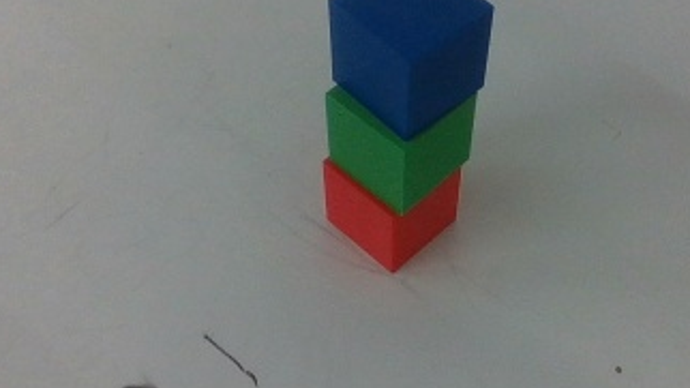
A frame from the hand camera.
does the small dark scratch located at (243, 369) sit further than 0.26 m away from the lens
yep
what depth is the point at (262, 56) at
0.590 m
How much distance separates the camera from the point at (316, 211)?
0.527 m
